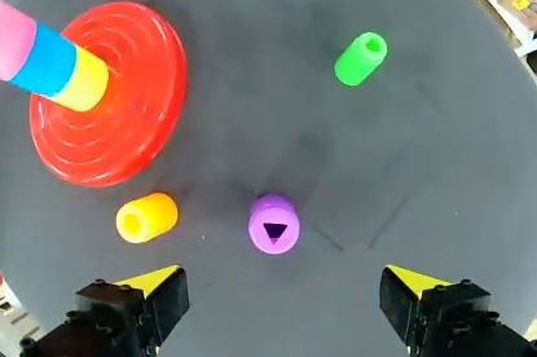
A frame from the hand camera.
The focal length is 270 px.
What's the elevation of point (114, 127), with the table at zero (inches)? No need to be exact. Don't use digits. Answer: one inch
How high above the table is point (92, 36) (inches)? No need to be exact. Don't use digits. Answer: one inch
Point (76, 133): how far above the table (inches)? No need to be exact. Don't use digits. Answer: one inch
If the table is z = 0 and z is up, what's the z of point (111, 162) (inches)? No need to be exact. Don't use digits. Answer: one inch
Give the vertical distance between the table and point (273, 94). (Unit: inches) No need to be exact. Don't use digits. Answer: zero inches
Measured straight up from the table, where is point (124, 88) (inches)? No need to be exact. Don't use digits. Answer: one inch
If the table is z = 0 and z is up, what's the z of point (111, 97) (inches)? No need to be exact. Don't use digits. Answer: one inch
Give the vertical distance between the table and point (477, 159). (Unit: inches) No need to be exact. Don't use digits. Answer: zero inches
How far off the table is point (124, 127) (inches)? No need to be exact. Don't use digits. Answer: one inch
